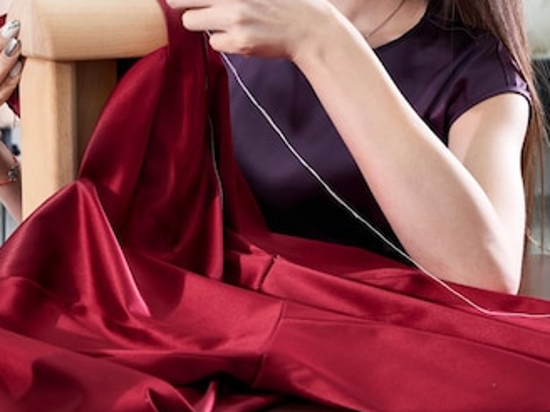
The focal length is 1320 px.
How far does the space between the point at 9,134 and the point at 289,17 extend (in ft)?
7.89

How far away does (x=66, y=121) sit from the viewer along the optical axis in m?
1.32

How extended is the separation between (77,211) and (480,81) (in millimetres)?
636

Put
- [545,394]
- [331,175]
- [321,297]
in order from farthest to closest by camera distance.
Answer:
[331,175]
[321,297]
[545,394]

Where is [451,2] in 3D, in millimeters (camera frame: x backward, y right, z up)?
(-1761, 234, 270)

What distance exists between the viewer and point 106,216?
1280 mm

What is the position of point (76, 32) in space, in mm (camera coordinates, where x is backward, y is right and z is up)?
(-1266, -192, 168)

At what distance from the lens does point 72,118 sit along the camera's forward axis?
4.34 ft

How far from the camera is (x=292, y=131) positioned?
1.70 m

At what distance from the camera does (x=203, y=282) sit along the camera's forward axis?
1255mm

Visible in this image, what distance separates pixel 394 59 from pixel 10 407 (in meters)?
0.90

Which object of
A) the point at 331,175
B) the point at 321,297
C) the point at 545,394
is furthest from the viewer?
the point at 331,175

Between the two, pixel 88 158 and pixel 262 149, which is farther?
pixel 262 149

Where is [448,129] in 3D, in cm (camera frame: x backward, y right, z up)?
(-169, 22, 10)

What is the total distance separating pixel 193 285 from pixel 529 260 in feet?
2.12

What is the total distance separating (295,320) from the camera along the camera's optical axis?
3.78 feet

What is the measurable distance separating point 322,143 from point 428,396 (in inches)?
25.6

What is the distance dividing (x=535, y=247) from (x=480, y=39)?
0.36 m

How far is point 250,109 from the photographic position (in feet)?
5.70

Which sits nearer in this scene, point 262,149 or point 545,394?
point 545,394

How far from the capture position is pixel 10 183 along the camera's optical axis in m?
1.62

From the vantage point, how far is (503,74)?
1683mm

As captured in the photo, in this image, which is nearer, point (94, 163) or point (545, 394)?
point (545, 394)
